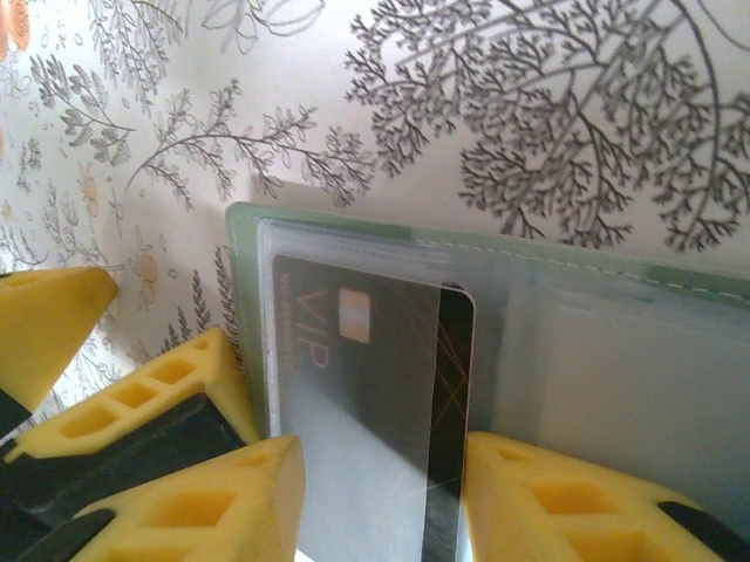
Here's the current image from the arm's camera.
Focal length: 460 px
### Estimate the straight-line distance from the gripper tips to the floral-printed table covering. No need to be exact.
Approx. 3 in

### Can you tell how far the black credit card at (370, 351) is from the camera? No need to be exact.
Approx. 4 in

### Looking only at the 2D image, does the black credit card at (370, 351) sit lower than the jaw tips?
No

